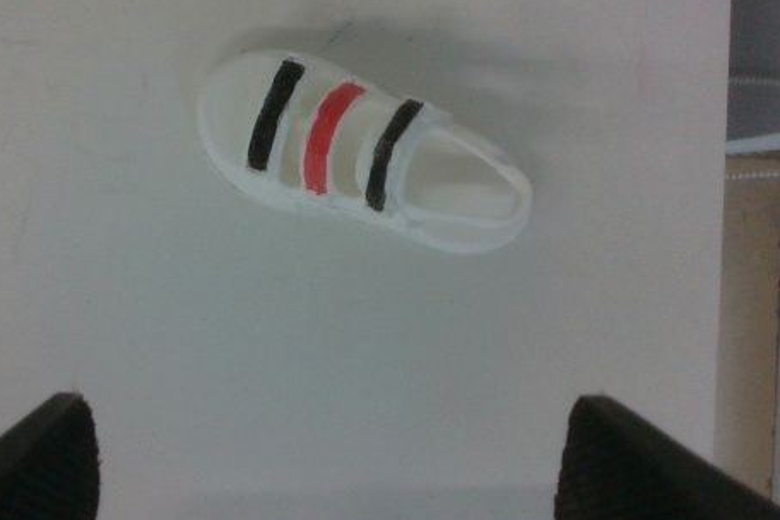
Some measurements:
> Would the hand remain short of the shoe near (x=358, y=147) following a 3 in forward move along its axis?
yes
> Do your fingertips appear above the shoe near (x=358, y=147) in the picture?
No.
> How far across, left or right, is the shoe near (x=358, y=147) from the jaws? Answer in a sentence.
The horizontal offset in the image from the tool tip to the shoe near (x=358, y=147) is 1.7 cm to the right.
